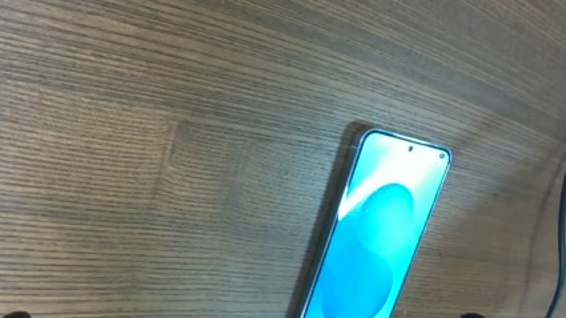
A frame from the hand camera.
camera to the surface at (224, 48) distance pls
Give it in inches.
7.3in

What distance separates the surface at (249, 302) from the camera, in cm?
22.7cm

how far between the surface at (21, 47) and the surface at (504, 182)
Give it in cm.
29.6cm

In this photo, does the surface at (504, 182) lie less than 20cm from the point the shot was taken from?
no

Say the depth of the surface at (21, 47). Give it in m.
0.148m

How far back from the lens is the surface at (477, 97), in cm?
27.0cm

